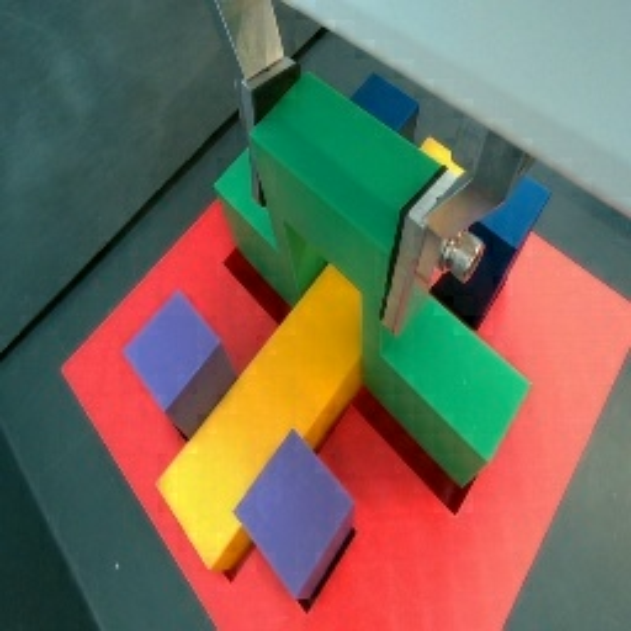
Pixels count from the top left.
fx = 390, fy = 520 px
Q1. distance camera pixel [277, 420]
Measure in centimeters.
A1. 16.9 cm.

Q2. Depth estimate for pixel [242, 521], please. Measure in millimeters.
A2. 131 mm.

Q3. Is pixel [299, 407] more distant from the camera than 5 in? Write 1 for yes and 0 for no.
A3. 1

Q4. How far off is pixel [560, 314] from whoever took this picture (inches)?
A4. 8.1 in.

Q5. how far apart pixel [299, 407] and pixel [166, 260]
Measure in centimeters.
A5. 12.4 cm.

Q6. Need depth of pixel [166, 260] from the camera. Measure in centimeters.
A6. 24.1 cm.

